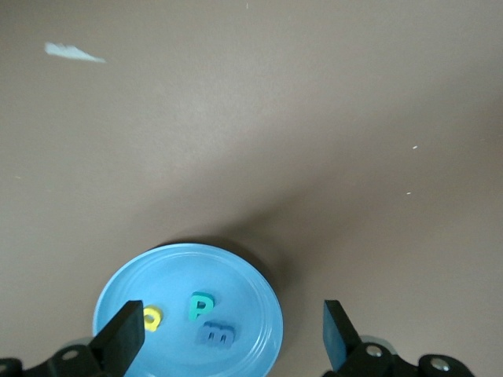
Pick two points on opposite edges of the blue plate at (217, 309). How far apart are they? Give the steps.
Actual size ~ 19.0 cm
Edges: (95, 310), (280, 310)
Apparent size = 280 - 95 = 185 px
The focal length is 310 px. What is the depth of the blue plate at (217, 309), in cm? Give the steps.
Distance from the camera = focal length * actual size / apparent size = 310 * 19.0 / 185 = 31.8 cm
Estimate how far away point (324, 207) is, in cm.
33.3
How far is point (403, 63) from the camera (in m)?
0.311
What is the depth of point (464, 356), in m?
0.377
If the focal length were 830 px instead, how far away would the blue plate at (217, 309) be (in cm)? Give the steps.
Distance from the camera = focal length * actual size / apparent size = 830 * 19.0 / 185 = 85.2 cm
